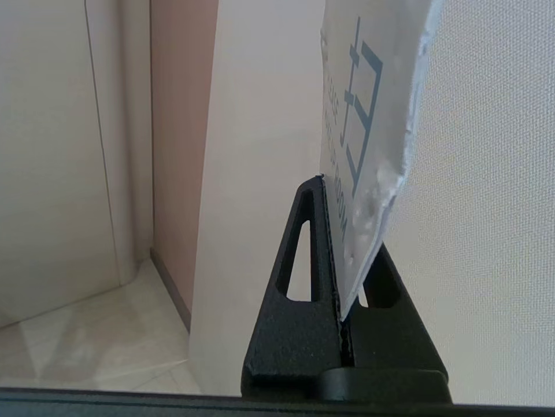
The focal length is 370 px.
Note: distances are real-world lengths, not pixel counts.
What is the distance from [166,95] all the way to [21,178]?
0.285m

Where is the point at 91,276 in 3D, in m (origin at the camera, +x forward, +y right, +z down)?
(0.894, -0.441, 0.161)

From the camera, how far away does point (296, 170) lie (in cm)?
32.3

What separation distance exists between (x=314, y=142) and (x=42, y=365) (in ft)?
2.697

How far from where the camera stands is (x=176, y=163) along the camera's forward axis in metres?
0.724

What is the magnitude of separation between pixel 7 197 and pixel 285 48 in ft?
2.000

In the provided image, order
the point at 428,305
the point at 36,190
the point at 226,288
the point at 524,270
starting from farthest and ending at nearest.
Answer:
1. the point at 36,190
2. the point at 226,288
3. the point at 428,305
4. the point at 524,270

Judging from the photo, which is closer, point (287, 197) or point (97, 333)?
point (287, 197)

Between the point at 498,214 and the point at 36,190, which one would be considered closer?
the point at 498,214

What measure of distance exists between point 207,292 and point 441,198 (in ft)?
1.492

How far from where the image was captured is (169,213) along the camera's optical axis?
2.765ft

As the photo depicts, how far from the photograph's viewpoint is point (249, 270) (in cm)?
45.5

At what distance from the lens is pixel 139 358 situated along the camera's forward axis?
2.730 feet

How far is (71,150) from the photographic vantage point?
0.667 m

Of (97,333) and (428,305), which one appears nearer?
(428,305)

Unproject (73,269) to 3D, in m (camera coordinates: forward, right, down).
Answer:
(0.846, -0.457, 0.135)

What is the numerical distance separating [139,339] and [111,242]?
0.231 metres

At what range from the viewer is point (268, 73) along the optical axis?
0.316 meters

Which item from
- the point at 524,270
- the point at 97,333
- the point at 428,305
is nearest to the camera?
the point at 524,270

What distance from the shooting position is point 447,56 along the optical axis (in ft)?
0.623

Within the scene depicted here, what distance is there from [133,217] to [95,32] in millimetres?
437

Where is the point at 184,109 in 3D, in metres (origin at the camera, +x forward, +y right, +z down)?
(0.634, -0.157, -0.166)

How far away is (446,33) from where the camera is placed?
0.615 ft
